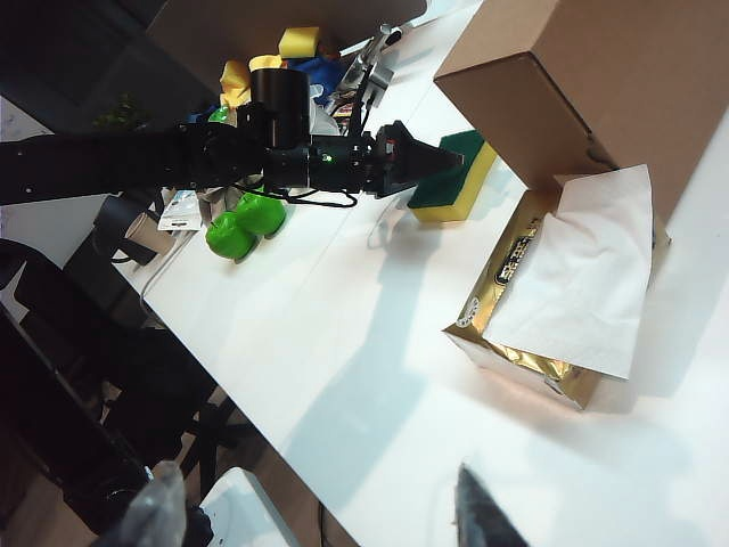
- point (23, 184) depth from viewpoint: 41 cm
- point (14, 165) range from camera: 40 cm
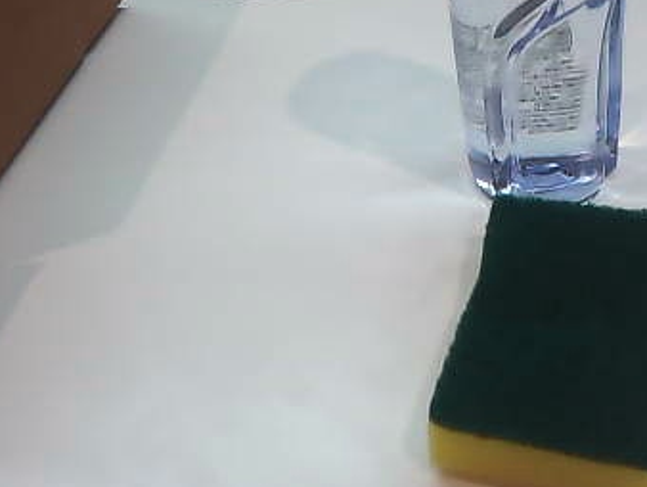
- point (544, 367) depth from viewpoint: 27 cm
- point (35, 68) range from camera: 46 cm
